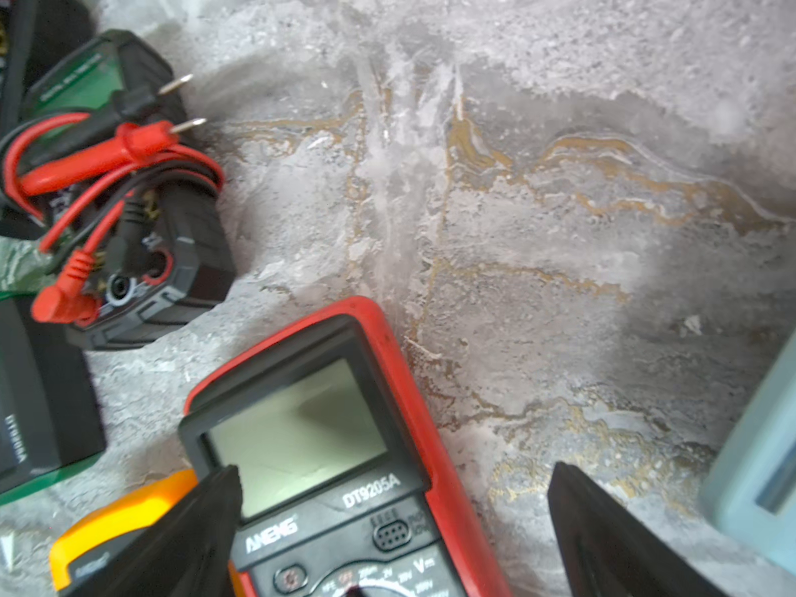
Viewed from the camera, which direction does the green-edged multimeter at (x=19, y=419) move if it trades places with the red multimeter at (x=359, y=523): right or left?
right
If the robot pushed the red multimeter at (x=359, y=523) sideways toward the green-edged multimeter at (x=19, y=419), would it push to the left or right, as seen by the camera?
left
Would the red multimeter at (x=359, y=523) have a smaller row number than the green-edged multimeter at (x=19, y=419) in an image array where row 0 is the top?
no
